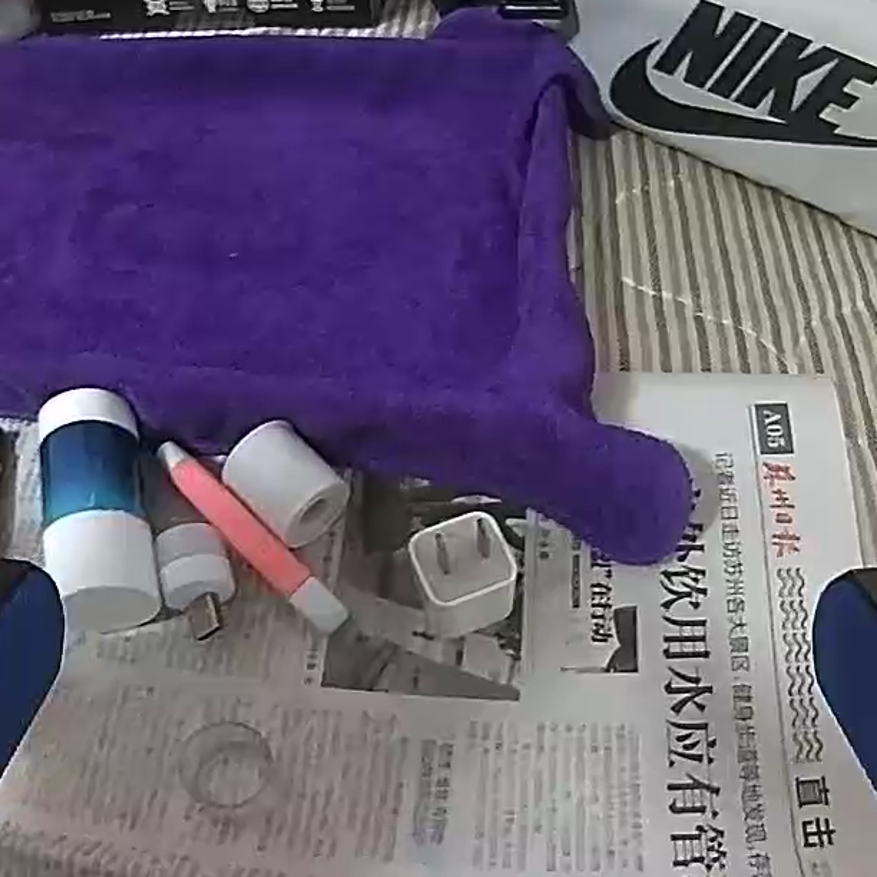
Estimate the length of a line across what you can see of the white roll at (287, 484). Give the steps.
Real size ≈ 4.1 cm
Edges: (241, 438), (330, 528)
Size in pixels = sqrt((330 - 241)^2 + (528 - 438)^2) = 127 px
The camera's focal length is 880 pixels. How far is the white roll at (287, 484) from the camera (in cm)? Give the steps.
Depth = focal length * real size / size in pixels = 880 * 4.1 / 127 = 28.4 cm
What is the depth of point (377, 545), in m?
0.28
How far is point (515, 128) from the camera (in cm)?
39.3
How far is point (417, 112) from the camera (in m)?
0.41
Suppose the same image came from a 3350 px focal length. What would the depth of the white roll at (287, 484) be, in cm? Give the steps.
Depth = focal length * real size / size in pixels = 3350 * 4.1 / 127 = 108.1 cm
